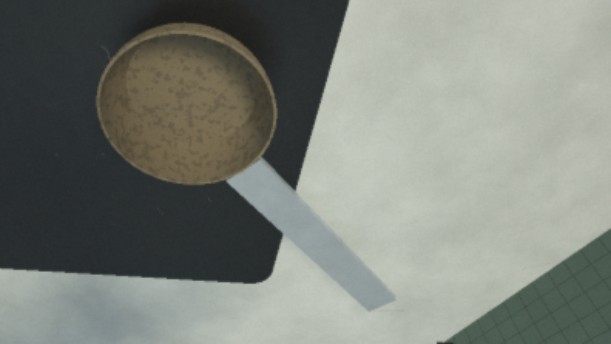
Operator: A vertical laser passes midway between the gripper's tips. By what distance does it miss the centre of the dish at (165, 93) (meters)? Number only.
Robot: 0.045
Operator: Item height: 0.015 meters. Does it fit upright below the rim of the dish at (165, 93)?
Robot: Yes.
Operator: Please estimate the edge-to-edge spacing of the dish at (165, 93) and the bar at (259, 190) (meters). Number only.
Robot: 0.019
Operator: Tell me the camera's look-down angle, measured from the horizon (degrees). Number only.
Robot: 50
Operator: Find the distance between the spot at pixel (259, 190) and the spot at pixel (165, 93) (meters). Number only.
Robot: 0.081
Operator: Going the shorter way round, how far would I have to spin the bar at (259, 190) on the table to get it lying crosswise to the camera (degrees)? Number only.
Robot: 57
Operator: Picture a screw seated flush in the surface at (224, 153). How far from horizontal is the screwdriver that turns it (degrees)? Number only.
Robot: 20
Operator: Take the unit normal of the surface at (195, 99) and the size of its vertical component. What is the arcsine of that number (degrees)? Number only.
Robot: 90
